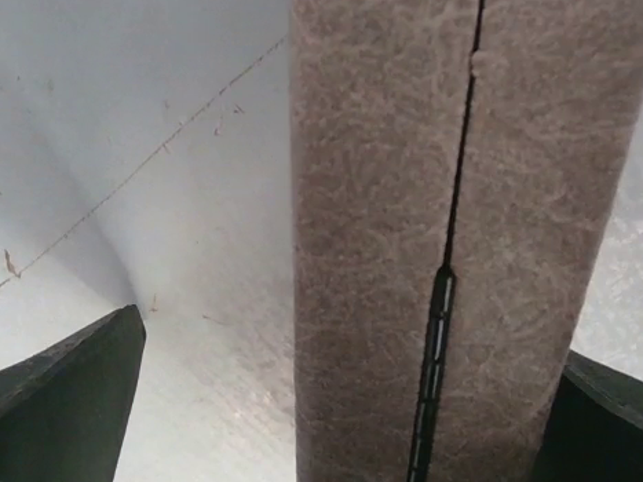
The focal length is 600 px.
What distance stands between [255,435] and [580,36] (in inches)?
5.86

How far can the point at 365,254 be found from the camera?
6.4cm

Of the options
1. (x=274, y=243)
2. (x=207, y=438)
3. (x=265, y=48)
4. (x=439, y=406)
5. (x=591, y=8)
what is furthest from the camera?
(x=207, y=438)

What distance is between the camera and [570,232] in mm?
63

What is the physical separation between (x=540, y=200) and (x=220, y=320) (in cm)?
10.7

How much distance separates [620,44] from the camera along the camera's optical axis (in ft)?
0.176

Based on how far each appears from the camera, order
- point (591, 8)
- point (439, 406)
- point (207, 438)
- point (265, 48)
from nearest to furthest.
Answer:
point (591, 8), point (439, 406), point (265, 48), point (207, 438)

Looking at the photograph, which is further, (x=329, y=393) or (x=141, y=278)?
(x=141, y=278)

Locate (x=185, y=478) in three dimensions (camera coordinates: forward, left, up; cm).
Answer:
(18.5, 4.3, -7.5)

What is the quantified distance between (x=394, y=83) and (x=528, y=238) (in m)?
0.022

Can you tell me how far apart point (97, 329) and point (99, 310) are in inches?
1.27

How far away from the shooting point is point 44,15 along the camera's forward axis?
0.382ft

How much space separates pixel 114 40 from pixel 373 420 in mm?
90

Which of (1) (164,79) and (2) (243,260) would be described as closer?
(1) (164,79)

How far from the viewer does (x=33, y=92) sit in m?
0.124

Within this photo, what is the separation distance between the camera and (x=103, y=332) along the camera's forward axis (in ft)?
0.398

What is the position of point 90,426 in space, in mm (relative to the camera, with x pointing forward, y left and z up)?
(113, 45, -36)

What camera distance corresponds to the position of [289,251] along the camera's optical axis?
142 mm

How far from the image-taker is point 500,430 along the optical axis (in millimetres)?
76

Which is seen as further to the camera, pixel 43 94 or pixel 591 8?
pixel 43 94

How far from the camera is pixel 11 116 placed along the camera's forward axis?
0.417 ft

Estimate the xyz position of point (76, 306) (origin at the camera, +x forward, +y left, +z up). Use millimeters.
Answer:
(152, 64, -17)

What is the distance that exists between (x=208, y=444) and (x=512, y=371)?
12.8 centimetres
